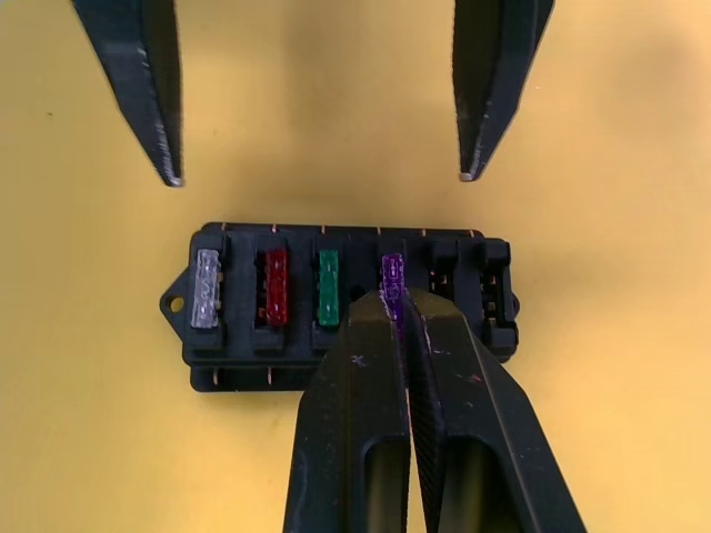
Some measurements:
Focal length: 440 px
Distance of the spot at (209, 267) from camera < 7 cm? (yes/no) no
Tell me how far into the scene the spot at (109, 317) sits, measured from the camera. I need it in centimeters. 12.6 cm
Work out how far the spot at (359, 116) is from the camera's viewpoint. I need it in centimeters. 15.5 cm
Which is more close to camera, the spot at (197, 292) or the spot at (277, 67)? the spot at (197, 292)
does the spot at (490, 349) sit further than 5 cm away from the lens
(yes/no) yes
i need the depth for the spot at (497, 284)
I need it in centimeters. 12.5 cm
